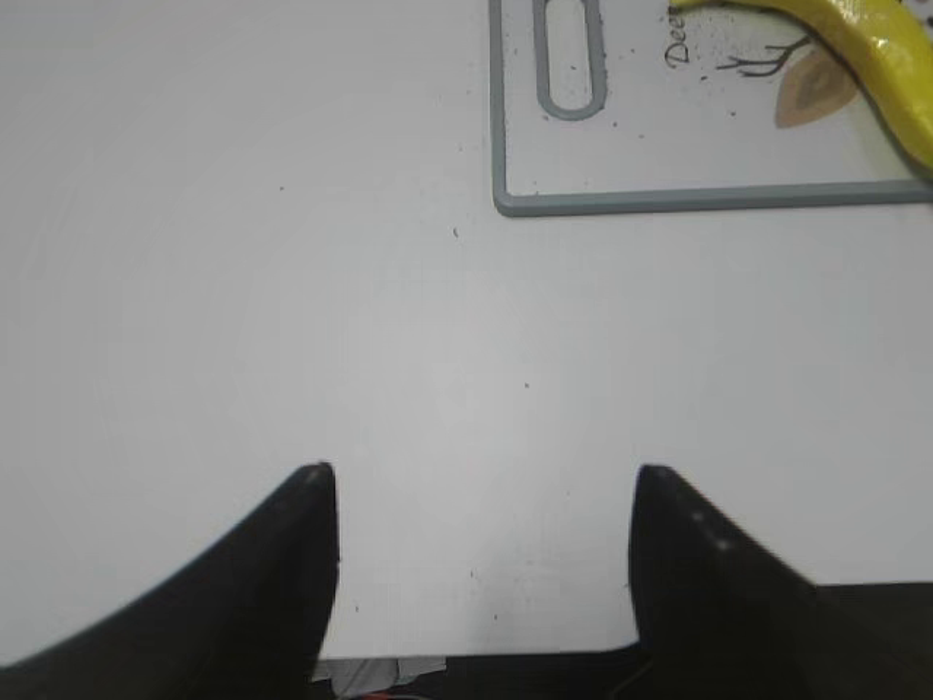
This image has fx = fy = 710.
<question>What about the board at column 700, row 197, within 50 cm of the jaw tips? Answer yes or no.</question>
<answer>Yes</answer>
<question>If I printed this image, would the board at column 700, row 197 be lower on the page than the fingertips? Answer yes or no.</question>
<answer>No</answer>
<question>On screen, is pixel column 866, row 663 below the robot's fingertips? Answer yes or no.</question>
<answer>Yes</answer>
